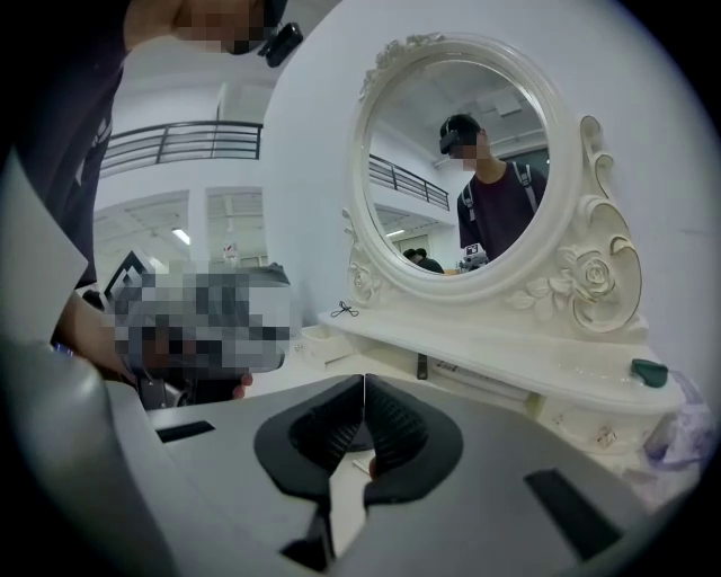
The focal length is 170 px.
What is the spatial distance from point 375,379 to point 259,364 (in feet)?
0.357

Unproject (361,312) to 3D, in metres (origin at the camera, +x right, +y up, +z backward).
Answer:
(-0.012, -0.060, -0.501)

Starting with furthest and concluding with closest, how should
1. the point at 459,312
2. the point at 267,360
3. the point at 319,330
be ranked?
the point at 319,330, the point at 459,312, the point at 267,360

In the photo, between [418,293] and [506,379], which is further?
[418,293]

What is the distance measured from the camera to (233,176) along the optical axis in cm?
173.1

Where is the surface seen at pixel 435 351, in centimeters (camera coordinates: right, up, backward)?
(10.5, -8.8, -23.9)

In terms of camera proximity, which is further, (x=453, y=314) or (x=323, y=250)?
(x=323, y=250)

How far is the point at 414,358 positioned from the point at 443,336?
4.74 inches

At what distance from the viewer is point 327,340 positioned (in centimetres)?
39.0

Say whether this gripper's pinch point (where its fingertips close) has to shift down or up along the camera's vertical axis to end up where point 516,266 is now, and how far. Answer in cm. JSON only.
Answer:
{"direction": "up", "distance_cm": 9.2}

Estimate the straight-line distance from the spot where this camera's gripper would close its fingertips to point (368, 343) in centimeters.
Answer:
35.6

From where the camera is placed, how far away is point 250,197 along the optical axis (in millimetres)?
2203

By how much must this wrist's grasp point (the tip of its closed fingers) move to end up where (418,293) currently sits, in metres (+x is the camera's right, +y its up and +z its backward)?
(0.122, 0.050, -0.254)

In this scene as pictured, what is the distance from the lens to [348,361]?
16.14 inches

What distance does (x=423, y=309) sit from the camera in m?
0.376

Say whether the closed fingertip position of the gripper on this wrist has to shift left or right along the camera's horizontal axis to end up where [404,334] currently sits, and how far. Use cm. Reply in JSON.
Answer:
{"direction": "right", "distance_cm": 8.3}

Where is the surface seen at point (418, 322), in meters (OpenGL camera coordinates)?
(0.121, -0.069, -0.375)

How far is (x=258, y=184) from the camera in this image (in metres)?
1.943

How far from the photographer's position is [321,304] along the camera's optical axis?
91.5cm

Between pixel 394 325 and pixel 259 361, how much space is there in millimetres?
293

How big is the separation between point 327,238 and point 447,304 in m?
0.574

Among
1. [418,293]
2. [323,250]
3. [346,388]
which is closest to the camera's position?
[346,388]

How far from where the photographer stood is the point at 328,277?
0.780 m

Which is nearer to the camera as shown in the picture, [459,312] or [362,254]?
[459,312]

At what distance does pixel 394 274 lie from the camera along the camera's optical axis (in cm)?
40.2

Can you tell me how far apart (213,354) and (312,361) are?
296mm

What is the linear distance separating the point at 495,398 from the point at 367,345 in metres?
0.315
